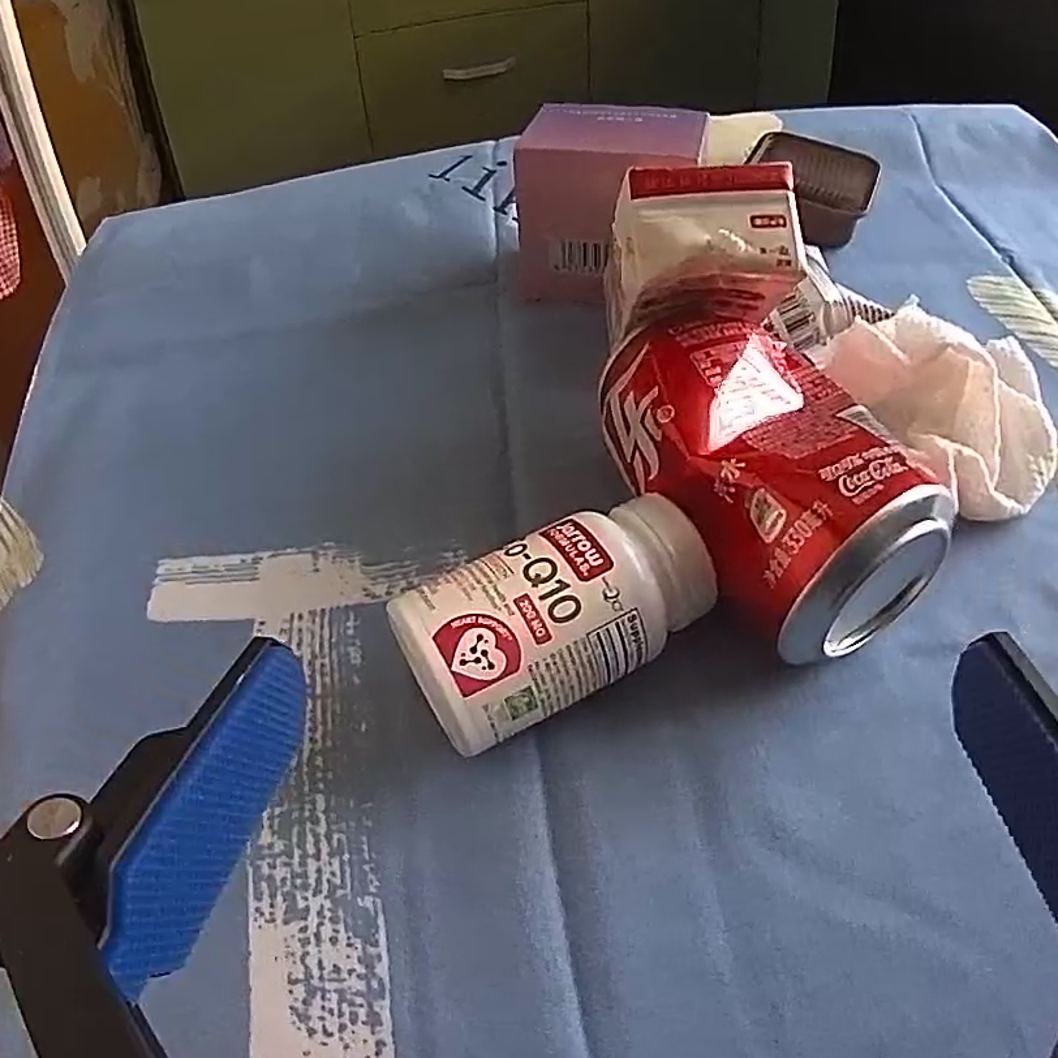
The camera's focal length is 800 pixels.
width check, the white pill bottle vs 7 cm: is it wider

No

When you look at this picture and think about how far things are from the camera, which would you say is nearer, the dark tray or the crushed red cola can? Reply in plain English.

Measured from the camera, the closer of the dark tray and the crushed red cola can is the crushed red cola can.

What is the direct line distance between the white tissue located at (966, 403) and the red-and-white carton located at (712, 241)? (Unit: cm) Reply in plain English.

Straight-line distance, the white tissue to the red-and-white carton: 11.6 cm.

Which one's nearer, the white tissue or the blue tablecloth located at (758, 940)? Reply in plain English.

Checking the white tissue against the blue tablecloth, the one with less depth is the blue tablecloth.

How far from the camera would you say the red-and-white carton is? (Unit: cm) Reply in plain English.

The camera is separated from the red-and-white carton by 21.8 cm.

